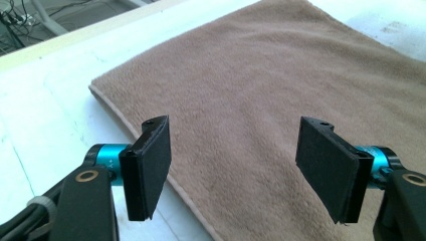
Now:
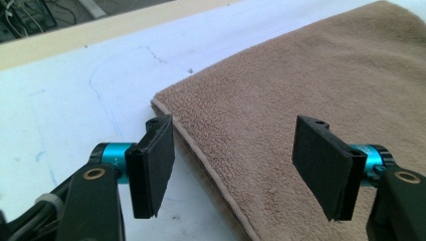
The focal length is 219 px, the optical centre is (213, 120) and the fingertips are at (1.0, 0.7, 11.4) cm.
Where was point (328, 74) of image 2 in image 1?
[232, 51]
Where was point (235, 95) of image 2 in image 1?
[152, 74]
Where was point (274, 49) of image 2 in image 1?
[187, 38]
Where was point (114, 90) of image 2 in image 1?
[64, 86]
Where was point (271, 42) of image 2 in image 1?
[185, 33]
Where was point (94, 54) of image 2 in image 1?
[48, 62]
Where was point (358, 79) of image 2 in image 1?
[256, 52]
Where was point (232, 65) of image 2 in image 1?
[150, 53]
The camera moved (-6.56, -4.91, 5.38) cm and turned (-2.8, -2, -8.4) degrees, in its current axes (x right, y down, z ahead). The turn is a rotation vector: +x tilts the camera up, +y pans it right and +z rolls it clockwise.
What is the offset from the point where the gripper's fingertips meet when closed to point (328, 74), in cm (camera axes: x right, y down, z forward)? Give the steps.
Match in image 1: (232, 51)
Lens distortion: small
Without the rotation = (232, 51) rotated by (2.8, 2, 8.4) degrees = (251, 43)
Parallax in x = 251 - 328 = -77 px
Pixels from centre = 251 - 213 = 38 px
Depth = (focal length * move right - pixels from centre * move ahead) / parallax = (219 * (-6.56) - 38 * 5.38) / (-77) = (-1436.64 - 204.44) / (-77) = -1641.08 / (-77) = 21.3 cm
Right of the camera = (x - centre x) * depth / focal length = (328 - 213) * 21.3 / 219 = 11.2 cm
Down from the camera = (y - centre y) * depth / focal length = (74 - 120) * 21.3 / 219 = -4.5 cm
Offset = (right, down, depth) - fingertips = (11.2, -4.5, 21.3) - (1.0, 0.7, 11.4) = (10.2, -5.2, 9.9) cm
Between the fingers? no
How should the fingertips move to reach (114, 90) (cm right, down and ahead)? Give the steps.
Match in image 1: (64, 86)
Lens distortion: small
Without the rotation = (64, 86) rotated by (2.8, 2, 8.4) degrees = (81, 55)
Parallax in y = 55 - 90 = -35 px
Pixels from centre = 55 - 120 = -65 px
Depth = (focal length * move down - pixels from centre * move ahead) / parallax = (219 * (-4.91) - (-65) * 5.38) / (-35) = (-1075.29 - (-349.7)) / (-35) = -725.59 / (-35) = 20.7 cm
Right of the camera = (x - centre x) * depth / focal length = (114 - 213) * 20.7 / 219 = -9.4 cm
Down from the camera = (y - centre y) * depth / focal length = (90 - 120) * 20.7 / 219 = -2.8 cm
Offset = (right, down, depth) - fingertips = (-9.4, -2.8, 20.7) - (1.0, 0.7, 11.4) = (-10.4, -3.5, 9.3) cm
Between the fingers? no
